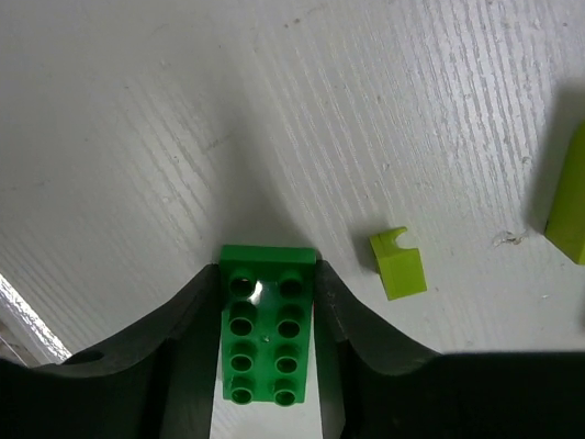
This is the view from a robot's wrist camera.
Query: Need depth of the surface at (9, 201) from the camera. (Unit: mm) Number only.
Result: 138
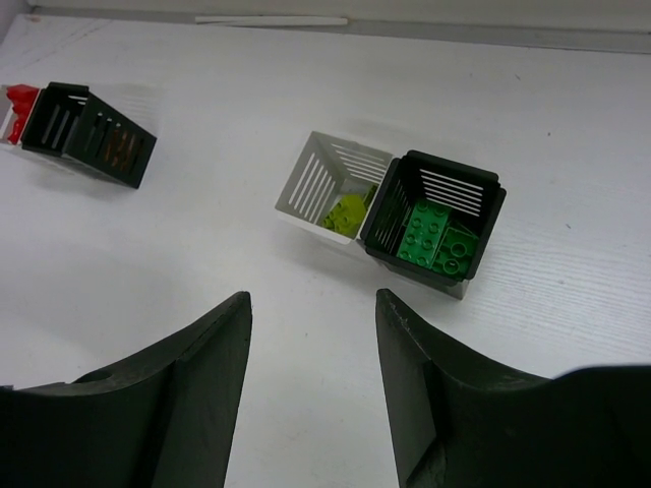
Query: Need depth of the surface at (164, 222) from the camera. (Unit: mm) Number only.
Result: 495
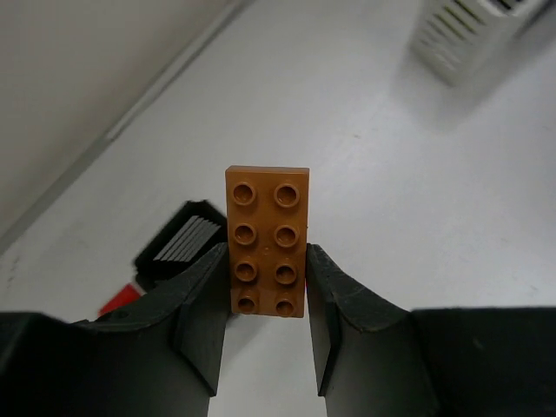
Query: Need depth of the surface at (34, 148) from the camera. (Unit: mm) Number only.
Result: 373
